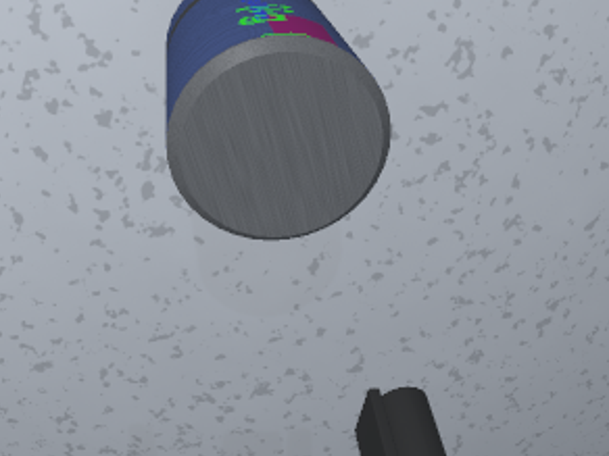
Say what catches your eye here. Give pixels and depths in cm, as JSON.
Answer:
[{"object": "can", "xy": [268, 109], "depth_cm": 20.5}]

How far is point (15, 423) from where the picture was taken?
416mm

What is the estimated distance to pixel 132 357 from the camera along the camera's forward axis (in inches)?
15.63

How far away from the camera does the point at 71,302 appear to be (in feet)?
1.205

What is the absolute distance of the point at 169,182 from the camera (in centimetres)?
33.6

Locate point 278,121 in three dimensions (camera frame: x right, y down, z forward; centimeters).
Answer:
(-0.8, -3.3, 20.8)

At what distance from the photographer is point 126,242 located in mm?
351

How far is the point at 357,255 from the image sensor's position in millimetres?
383

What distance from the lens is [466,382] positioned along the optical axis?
463 millimetres

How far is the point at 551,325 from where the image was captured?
1.471 feet
